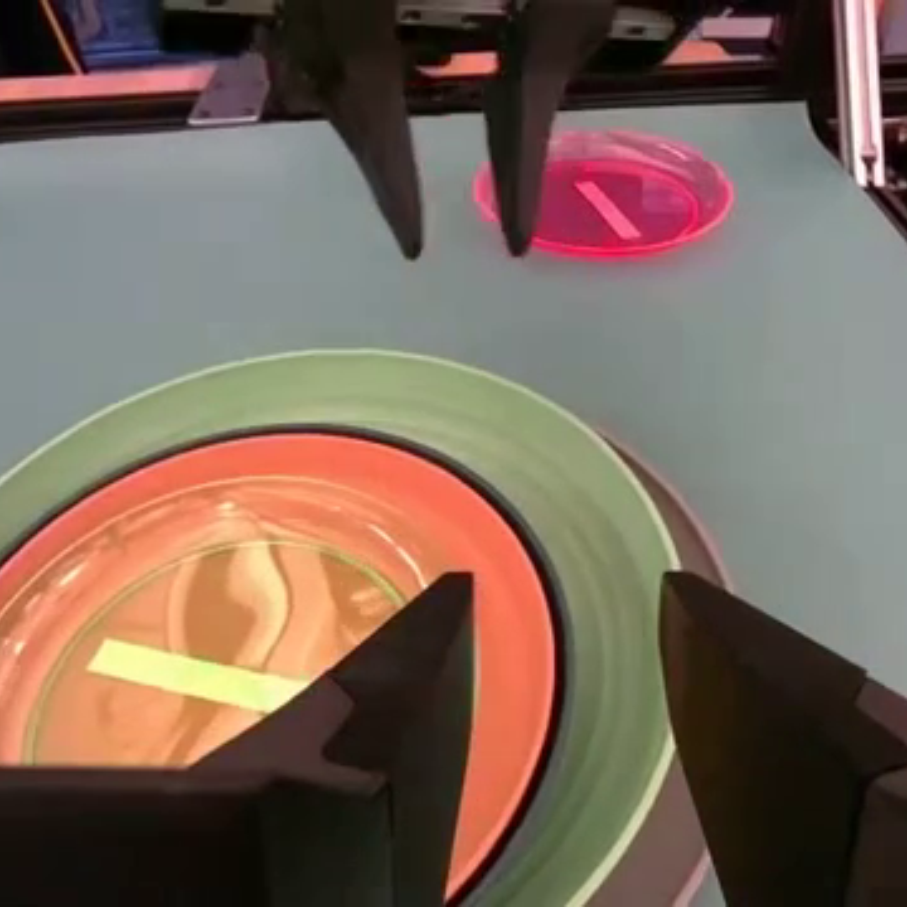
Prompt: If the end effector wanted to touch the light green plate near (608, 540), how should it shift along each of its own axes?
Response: Right: 3.2cm / down: 7.0cm / forward: 16.9cm.

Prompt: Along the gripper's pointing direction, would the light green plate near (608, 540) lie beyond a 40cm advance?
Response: Nope.

